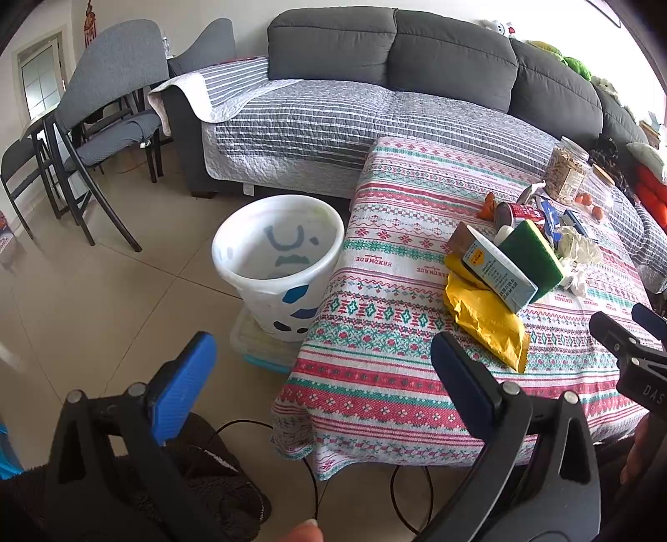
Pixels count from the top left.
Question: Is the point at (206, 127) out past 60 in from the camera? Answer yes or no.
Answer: No.

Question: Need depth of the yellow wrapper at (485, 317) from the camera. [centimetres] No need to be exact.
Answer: It's 21 cm away.

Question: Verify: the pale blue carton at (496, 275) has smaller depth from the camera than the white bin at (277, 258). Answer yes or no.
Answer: Yes.

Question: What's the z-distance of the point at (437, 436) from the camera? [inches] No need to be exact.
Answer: Somewhere near 6 in.

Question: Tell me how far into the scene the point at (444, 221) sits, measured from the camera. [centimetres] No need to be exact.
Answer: Somewhere near 34 cm.

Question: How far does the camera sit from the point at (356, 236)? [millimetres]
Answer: 320 mm.

